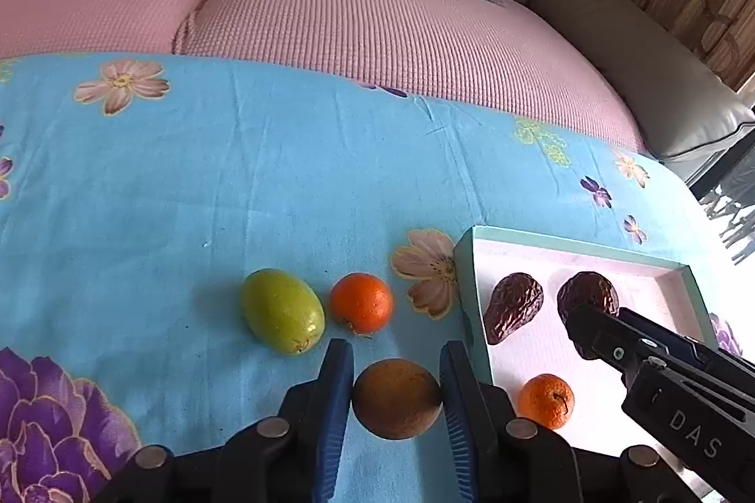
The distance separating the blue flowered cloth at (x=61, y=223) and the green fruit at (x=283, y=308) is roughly 165 mm.
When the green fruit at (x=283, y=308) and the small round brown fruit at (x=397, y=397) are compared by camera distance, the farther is the green fruit.
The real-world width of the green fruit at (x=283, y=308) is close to 51 mm.
